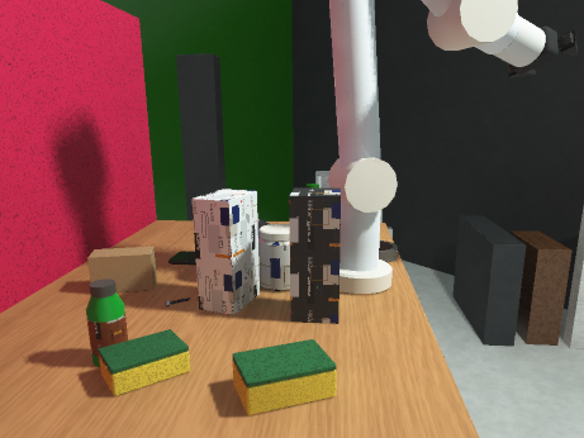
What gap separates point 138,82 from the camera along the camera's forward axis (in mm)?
1249

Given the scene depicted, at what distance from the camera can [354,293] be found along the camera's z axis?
77.9 centimetres

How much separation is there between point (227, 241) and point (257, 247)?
9.6cm

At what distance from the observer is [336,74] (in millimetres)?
743

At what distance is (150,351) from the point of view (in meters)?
0.529

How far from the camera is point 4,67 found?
2.426ft

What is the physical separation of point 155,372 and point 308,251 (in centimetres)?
25.8

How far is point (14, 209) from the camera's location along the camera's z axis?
75.9 cm

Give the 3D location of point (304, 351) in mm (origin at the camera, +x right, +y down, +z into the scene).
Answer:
(14, 149, 518)

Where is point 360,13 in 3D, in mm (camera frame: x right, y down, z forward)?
(100, -303, 703)

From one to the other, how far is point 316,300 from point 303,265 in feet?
0.185

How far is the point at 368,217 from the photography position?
77.5 cm

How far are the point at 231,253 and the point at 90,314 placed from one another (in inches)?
8.41

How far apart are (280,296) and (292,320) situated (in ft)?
0.331

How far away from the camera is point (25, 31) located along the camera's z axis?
0.793m

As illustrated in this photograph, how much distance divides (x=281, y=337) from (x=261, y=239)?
0.208m

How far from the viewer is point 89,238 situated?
993 mm

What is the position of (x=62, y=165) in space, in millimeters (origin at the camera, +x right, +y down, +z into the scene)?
(-445, -104, 897)
